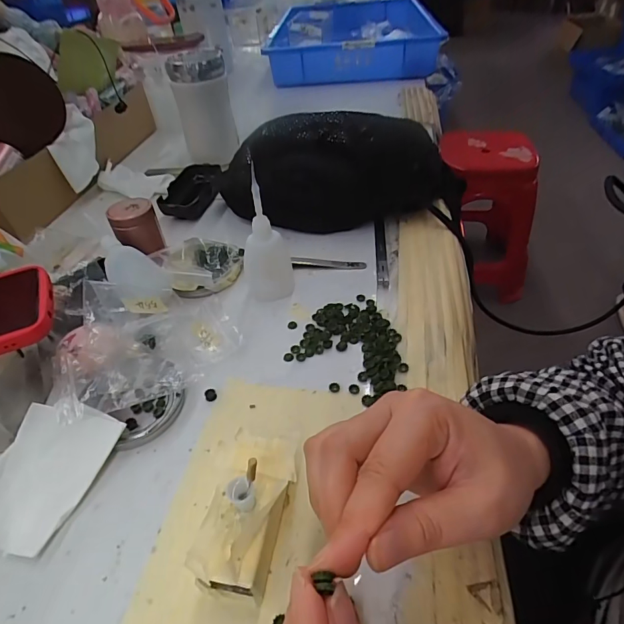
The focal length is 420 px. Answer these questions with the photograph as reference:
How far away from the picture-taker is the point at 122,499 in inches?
10.57

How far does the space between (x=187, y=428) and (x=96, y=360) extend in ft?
0.29

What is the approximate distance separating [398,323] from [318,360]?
0.08 m

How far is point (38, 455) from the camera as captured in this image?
28.3 centimetres

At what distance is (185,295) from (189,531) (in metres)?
0.22

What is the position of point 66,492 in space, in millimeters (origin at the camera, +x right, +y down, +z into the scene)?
(-158, 116, 269)

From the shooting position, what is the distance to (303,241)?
47.2 cm

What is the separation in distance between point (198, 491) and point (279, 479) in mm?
66

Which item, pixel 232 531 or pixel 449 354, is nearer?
pixel 232 531

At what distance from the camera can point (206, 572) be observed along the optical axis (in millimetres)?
201

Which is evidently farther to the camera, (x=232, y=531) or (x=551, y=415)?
(x=551, y=415)

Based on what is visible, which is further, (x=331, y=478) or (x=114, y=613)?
(x=114, y=613)

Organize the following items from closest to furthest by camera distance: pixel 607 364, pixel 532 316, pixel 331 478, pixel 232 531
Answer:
pixel 331 478, pixel 232 531, pixel 607 364, pixel 532 316

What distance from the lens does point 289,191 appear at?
43.9cm

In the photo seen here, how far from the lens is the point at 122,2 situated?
83.7 cm

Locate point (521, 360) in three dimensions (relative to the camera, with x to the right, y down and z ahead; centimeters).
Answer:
(71.8, 16.7, 143.2)

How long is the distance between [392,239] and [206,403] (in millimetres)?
267

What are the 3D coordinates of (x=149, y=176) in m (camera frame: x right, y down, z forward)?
(-0.227, -0.189, 0.584)

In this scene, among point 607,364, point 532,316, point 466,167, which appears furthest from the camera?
point 532,316

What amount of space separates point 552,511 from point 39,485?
0.32 meters

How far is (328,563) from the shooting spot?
0.15m

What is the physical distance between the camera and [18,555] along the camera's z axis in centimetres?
24.5

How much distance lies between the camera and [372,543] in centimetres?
15.6
